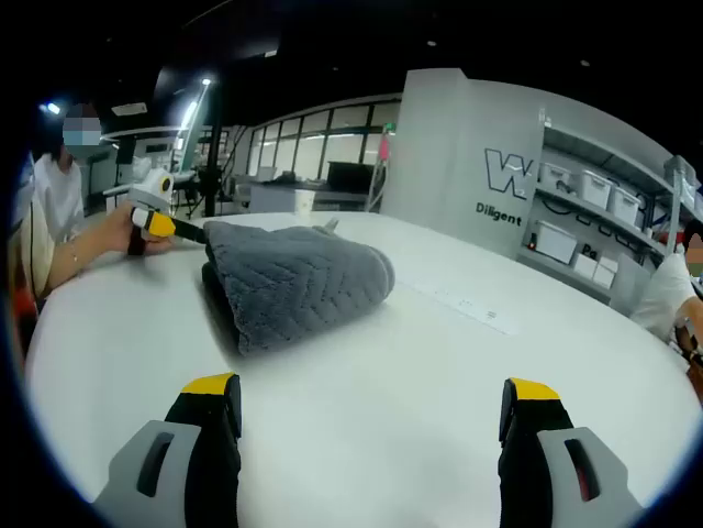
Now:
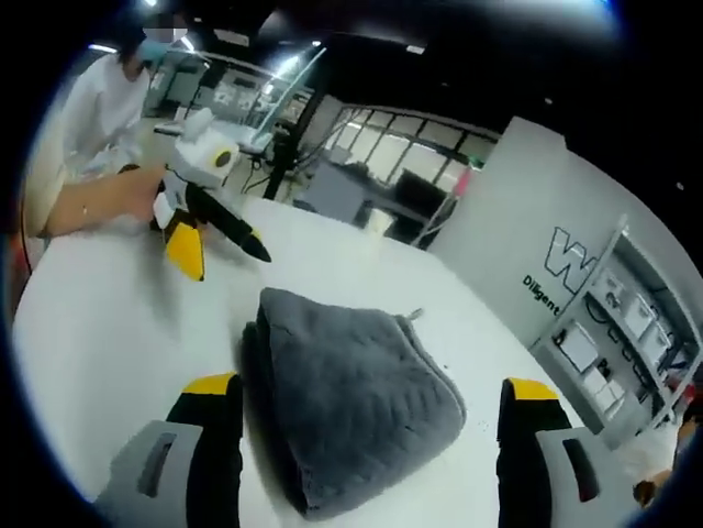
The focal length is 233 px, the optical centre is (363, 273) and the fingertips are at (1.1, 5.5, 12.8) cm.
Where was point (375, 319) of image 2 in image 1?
[293, 229]
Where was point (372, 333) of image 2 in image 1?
[291, 236]
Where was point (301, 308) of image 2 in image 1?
[230, 230]
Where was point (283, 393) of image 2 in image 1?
[226, 276]
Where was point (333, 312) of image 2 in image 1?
[257, 231]
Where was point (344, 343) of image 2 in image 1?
[266, 240]
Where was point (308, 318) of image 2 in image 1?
[236, 234]
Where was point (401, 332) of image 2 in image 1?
[318, 232]
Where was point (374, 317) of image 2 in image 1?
[292, 229]
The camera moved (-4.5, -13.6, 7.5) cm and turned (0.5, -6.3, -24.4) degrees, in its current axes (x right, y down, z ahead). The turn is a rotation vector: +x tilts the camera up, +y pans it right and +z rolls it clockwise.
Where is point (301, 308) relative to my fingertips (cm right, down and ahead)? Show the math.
Same point in image 1: (230, 230)
Lens distortion: too large to triangulate
Depth by eye ≈ 18.9 cm
Right of the camera ≈ -5.2 cm
Down from the camera ≈ 3.0 cm
Offset = (right, down, depth) − fingertips = (-5.2, 3.0, 18.9) − (1.1, 5.5, 12.8) = (-6.3, -2.5, 6.1) cm
Between the fingers? no
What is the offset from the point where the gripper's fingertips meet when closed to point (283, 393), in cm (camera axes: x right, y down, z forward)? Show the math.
Same point in image 1: (226, 276)
Lens distortion: too large to triangulate
Depth by eye ≈ 13.6 cm
Right of the camera ≈ -5.4 cm
Down from the camera ≈ 8.1 cm
Offset = (right, down, depth) − fingertips = (-5.4, 8.1, 13.6) − (1.1, 5.5, 12.8) = (-6.5, 2.6, 0.8) cm
Between the fingers? no
